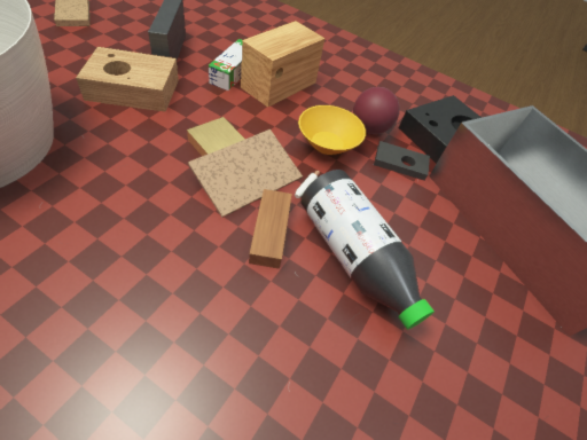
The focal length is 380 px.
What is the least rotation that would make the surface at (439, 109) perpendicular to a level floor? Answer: ~90 deg
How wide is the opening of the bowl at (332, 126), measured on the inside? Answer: ~0.086 m
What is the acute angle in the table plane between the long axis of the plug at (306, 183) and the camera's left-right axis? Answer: ~58 deg
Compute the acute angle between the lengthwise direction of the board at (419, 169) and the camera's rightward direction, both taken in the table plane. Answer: ~16 deg
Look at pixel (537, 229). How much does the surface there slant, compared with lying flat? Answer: ~90 deg
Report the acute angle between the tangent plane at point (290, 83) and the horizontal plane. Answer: ~90 deg
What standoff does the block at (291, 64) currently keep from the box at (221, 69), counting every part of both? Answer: ~0.011 m
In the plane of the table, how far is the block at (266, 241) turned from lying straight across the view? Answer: ~84 deg
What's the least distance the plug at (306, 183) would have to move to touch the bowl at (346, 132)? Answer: ~0.027 m
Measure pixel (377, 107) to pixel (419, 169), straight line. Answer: ~0.099 m
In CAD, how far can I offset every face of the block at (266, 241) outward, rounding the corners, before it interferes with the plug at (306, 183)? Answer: ~0.013 m
